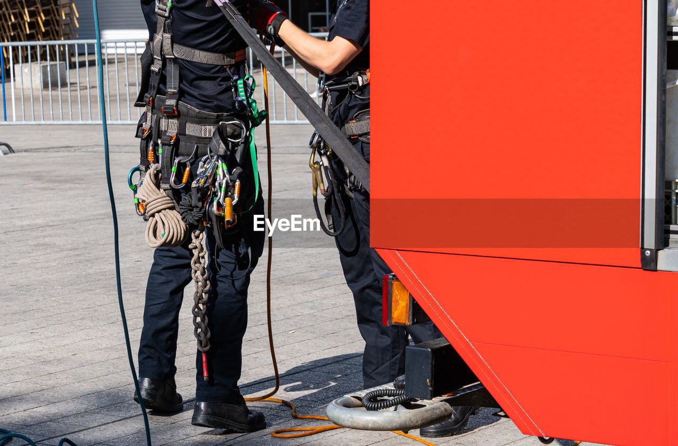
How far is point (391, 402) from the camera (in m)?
5.707
